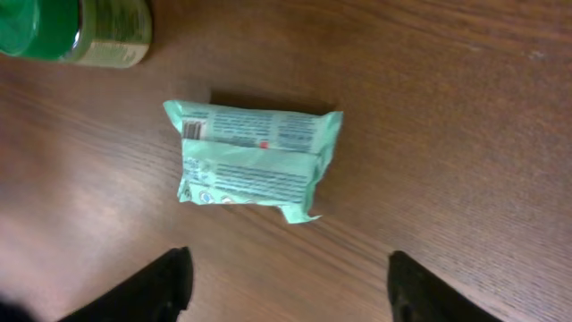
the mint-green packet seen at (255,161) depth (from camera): 6.9 in
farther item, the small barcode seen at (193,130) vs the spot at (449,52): the small barcode seen at (193,130)
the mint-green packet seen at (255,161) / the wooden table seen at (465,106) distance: 4.9 in
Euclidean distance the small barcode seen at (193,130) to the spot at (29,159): 11.5 in
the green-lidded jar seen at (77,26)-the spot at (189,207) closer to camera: the green-lidded jar seen at (77,26)
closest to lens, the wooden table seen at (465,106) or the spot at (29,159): the wooden table seen at (465,106)
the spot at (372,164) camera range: 7.5 in
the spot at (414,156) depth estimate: 7.1 in
